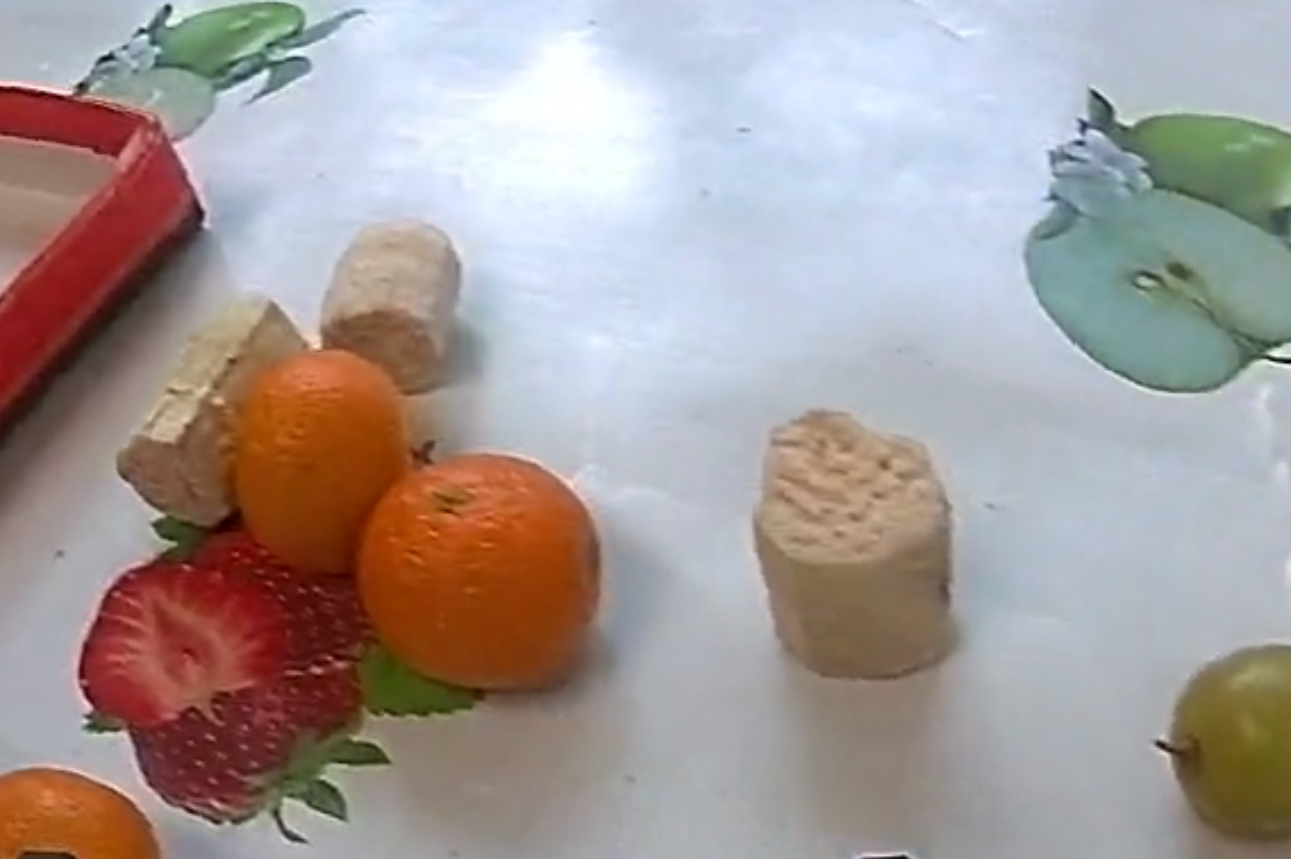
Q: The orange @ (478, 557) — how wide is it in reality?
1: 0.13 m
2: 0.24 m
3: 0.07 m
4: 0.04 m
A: 4: 0.04 m
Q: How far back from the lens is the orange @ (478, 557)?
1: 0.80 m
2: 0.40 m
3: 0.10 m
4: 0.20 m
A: 4: 0.20 m
